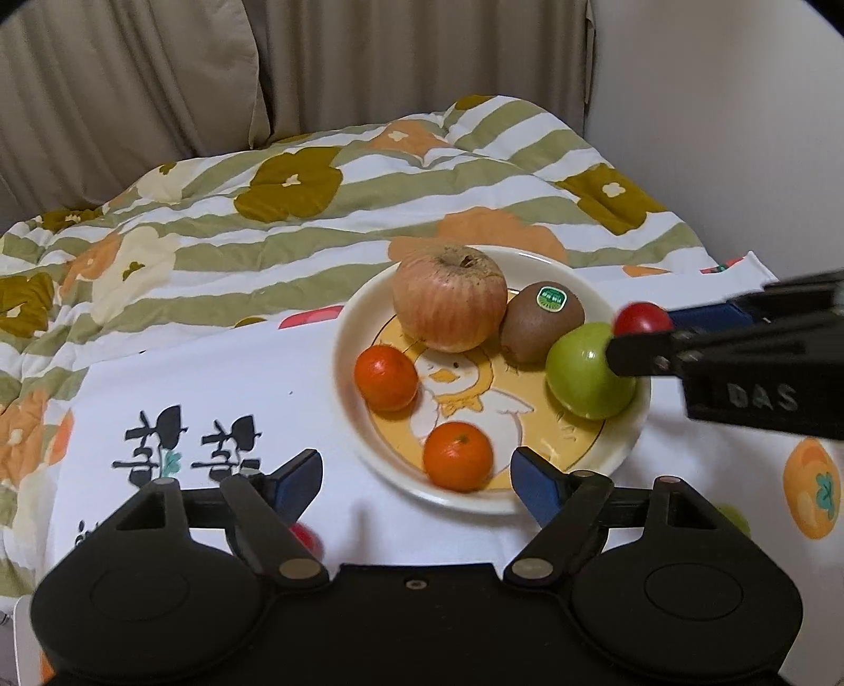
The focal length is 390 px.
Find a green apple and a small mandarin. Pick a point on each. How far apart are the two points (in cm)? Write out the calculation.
Green apple: at (586, 372), depth ≈ 19.9 cm
Small mandarin: at (458, 457), depth ≈ 18.7 cm
Gap in the image plane ≈ 8.2 cm
Depth gap = 19.9 - 18.7 = 1.2 cm
Straight-line distance = √(gap in the image plane² + depth gap²) = √(8.2² + 1.2²) = 8.3 cm
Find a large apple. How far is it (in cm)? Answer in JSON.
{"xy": [449, 304], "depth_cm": 21.6}
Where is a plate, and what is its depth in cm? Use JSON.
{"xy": [364, 449], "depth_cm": 19.2}
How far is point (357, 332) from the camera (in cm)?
25.7
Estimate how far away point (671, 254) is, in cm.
53.6
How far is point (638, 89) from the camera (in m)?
0.77
